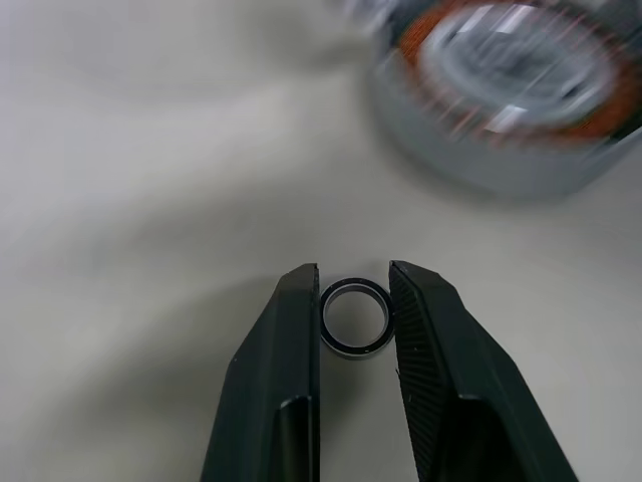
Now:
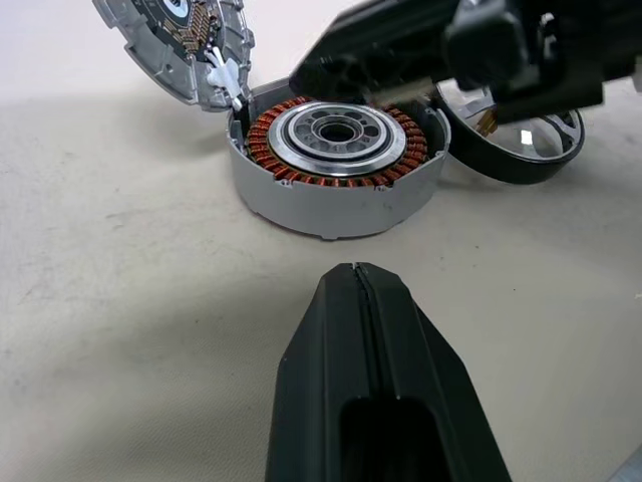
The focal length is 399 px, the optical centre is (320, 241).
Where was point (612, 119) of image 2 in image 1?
out of view
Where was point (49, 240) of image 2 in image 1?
[138, 181]
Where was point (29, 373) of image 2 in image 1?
[138, 348]
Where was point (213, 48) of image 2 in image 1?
out of view
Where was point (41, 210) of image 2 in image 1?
[124, 141]
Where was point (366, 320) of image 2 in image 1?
on the gripper
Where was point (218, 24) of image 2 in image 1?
out of view
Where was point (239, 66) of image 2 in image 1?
out of view
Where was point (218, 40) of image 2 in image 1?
out of view
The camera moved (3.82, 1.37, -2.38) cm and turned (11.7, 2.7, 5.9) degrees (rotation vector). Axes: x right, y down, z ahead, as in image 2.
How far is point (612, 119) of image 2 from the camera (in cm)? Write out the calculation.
In image 1: out of view, so can't triangulate
Depth ≈ 22.6 cm
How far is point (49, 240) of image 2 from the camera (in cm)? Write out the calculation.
In image 1: (138, 181)
Lens distortion: small
Without the rotation = (138, 181) rotated by (-11.7, -2.7, -5.9) degrees = (115, 283)
Disparity in x = 115 - 49 = 66 px
Pixels from centre = 115 - 320 = -205 px
Depth = (focal length * move right - pixels from centre * move ahead) / disparity = (399 * 3.82 - (-205) * (-2.38)) / 66 = (1524.18 - 487.9) / 66 = 1036.28 / 66 = 15.7 cm
